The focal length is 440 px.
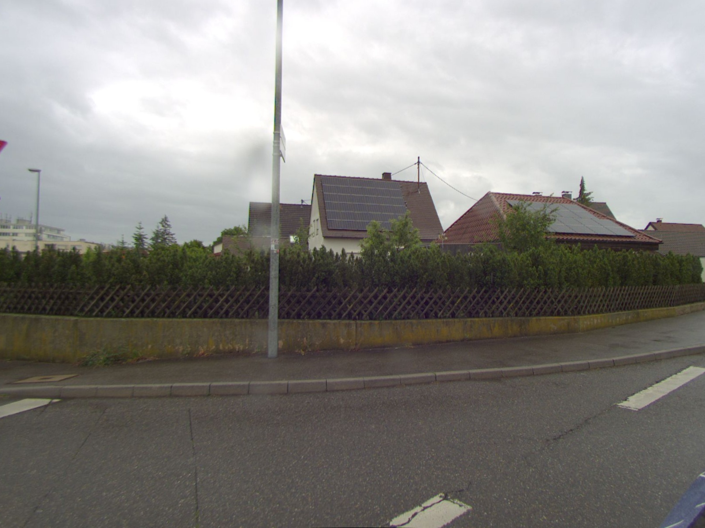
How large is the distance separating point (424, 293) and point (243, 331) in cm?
337

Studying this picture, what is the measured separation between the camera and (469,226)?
867 inches

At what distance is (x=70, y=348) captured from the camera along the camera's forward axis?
25.9ft

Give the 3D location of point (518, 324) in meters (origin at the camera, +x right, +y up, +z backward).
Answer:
(3.35, -1.18, -8.73)

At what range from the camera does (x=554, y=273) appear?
9.17 metres

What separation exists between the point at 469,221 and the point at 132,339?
18.1 metres

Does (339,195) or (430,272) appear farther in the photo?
(339,195)

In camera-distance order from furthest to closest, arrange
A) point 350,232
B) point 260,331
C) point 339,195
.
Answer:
point 339,195, point 350,232, point 260,331

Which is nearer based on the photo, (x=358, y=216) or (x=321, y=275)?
(x=321, y=275)

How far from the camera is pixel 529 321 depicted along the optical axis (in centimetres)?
881

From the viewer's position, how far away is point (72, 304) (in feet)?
26.5

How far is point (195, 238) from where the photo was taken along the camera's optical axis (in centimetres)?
4027

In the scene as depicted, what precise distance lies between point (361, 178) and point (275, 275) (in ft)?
91.3

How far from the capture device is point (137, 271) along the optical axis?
8219mm

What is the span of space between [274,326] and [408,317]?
2532 millimetres

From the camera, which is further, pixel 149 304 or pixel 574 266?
pixel 574 266

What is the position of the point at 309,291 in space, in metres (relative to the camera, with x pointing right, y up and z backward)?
(-0.77, -0.49, -7.91)

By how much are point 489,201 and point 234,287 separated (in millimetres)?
16715

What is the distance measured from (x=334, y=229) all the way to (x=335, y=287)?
74.5 feet

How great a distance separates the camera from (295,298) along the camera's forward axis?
25.8ft

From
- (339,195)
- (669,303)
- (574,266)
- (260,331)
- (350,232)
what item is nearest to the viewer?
(260,331)

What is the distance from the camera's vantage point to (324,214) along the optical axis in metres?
31.2

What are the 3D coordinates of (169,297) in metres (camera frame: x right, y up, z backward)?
(-3.29, -0.58, -7.98)
